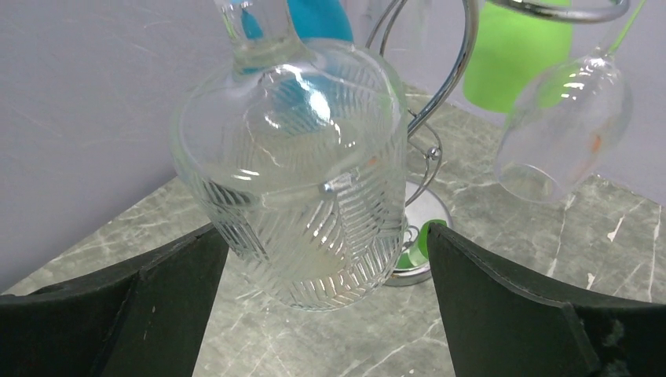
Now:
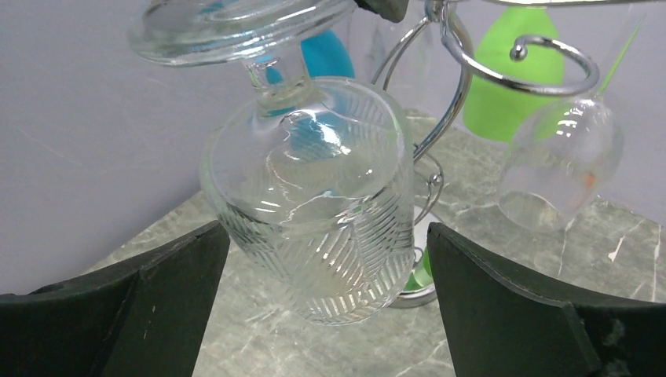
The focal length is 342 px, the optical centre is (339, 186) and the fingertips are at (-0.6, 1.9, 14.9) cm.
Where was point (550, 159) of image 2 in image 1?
[554, 124]
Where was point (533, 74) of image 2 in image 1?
[539, 39]
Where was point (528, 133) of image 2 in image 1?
[531, 97]
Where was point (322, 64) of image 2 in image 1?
[317, 24]
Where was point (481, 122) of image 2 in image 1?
[482, 91]
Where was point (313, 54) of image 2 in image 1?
[305, 10]
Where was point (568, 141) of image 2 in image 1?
[573, 105]
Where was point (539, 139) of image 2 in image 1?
[543, 106]
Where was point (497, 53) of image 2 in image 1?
[502, 13]
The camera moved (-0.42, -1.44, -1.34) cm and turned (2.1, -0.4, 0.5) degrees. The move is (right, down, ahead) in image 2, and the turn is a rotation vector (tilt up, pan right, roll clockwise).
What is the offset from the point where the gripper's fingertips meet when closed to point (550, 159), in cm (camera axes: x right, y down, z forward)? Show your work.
Same point in image 1: (554, 124)
Lens distortion: small
Corrected for the turn = (554, 124) rotated by (-2.1, 0.4, -0.5) degrees = (556, 135)
Shift in y = 135 - 159 = -24 px
Pixels from centre = 135 - 186 = -51 px
Depth = (focal length × move down - pixels from centre × move ahead) / shift = (342 × (-1.44) - (-51) × (-1.34)) / (-24) = (-492.48 - 68.34) / (-24) = -560.82 / (-24) = 23.4 cm
Right of the camera ≈ 14.7 cm
Down from the camera ≈ -1.9 cm
From the fingertips = (right, down, depth) - fingertips = (14.7, -1.9, 23.4) - (-0.6, 1.9, 14.9) = (15.3, -3.8, 8.5) cm
Between the fingers? no
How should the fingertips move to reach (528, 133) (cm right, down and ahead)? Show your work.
Same point in image 1: (531, 97)
Lens distortion: small
Corrected for the turn = (531, 97) rotated by (-2.1, 0.4, -0.5) degrees = (532, 108)
Shift in y = 108 - 133 = -25 px
Pixels from centre = 108 - 186 = -78 px
Depth = (focal length × move down - pixels from centre × move ahead) / shift = (342 × (-1.44) - (-78) × (-1.34)) / (-25) = (-492.48 - 104.52) / (-25) = -597 / (-25) = 23.9 cm
Right of the camera = (x - centre x) × depth / focal length = (528 - 339) × 23.9 / 342 = 13.2 cm
Down from the camera = (y - centre y) × depth / focal length = (133 - 186) × 23.9 / 342 = -3.7 cm
From the fingertips = (right, down, depth) - fingertips = (13.2, -3.7, 23.9) - (-0.6, 1.9, 14.9) = (13.8, -5.6, 9.0) cm
Between the fingers? no
